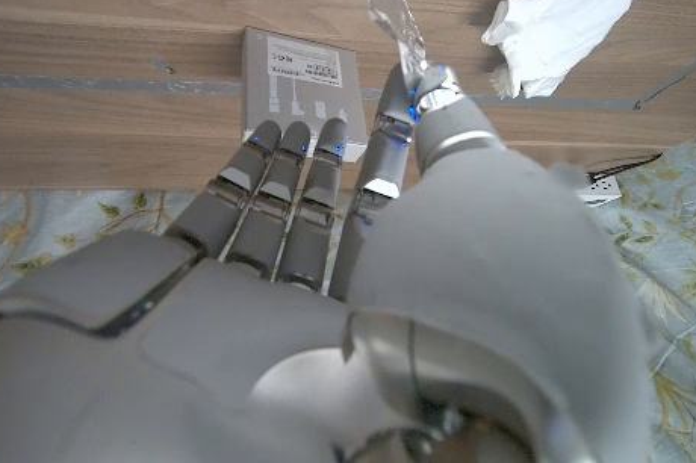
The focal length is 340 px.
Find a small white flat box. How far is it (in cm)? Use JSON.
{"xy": [304, 85], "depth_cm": 29.6}
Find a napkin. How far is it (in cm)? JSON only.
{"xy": [566, 23], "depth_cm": 31.2}
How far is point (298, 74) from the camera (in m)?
0.30
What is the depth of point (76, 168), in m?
0.50
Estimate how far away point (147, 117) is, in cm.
40.2
